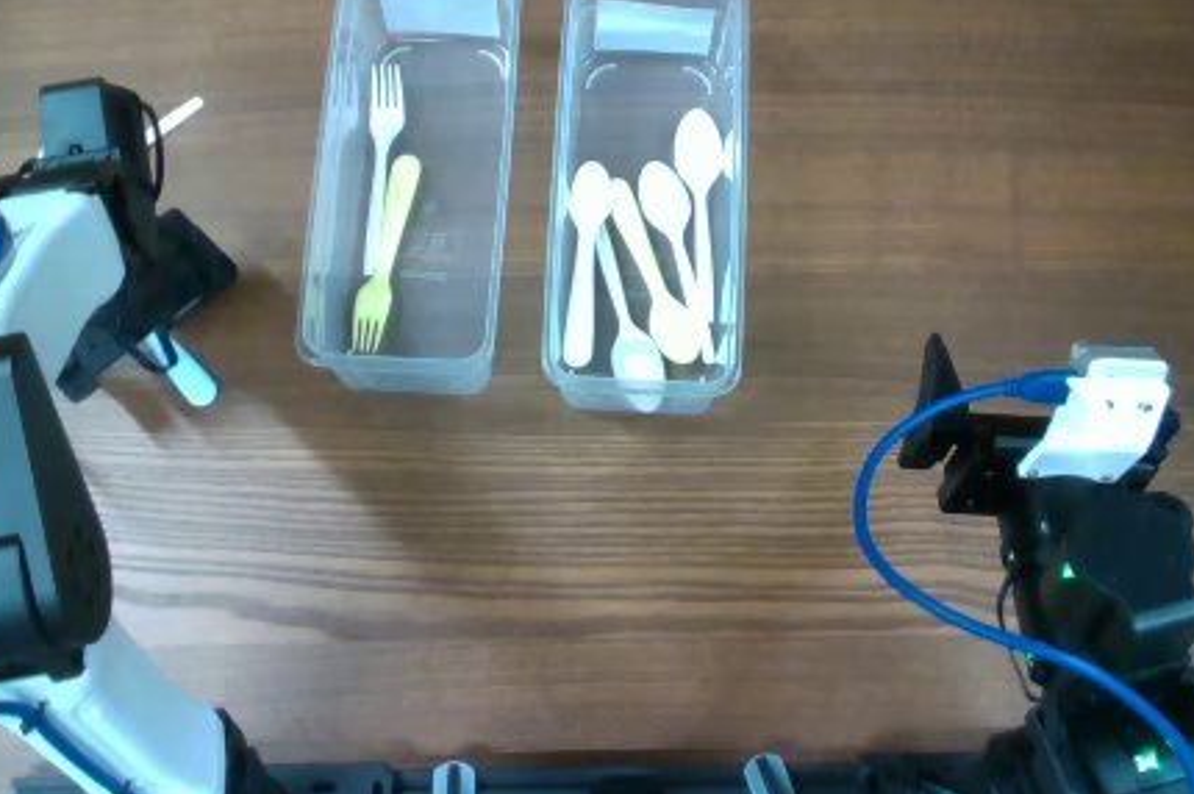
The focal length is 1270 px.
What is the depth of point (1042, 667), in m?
0.65
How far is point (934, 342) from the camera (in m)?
0.75
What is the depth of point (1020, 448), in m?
0.68
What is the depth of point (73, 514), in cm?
49.7
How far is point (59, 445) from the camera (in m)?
0.50
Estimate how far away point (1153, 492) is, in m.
0.59
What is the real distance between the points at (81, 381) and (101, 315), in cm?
7.7
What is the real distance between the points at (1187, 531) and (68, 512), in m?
0.48
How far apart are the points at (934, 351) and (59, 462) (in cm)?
48.0
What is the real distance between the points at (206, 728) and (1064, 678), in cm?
45.0
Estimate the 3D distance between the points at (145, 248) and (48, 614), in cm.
28.1
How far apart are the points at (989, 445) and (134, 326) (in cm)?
53.0
